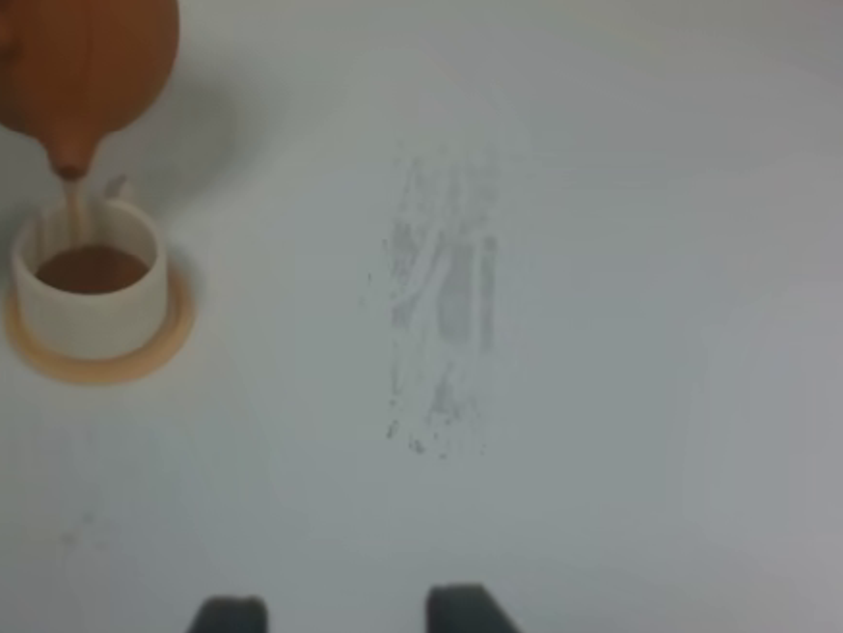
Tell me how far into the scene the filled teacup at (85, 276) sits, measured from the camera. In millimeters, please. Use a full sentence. The estimated depth of the filled teacup at (85, 276) from the camera is 454 millimeters.
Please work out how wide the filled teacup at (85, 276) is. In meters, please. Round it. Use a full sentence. Side to side, the width of the filled teacup at (85, 276) is about 0.06 meters.
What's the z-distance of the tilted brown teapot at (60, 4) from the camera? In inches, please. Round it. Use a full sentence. From where the picture was taken, the tilted brown teapot at (60, 4) is about 14 inches away.
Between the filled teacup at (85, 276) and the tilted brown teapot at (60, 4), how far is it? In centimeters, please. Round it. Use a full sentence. The filled teacup at (85, 276) lies at a distance from the tilted brown teapot at (60, 4) of about 12 centimeters.
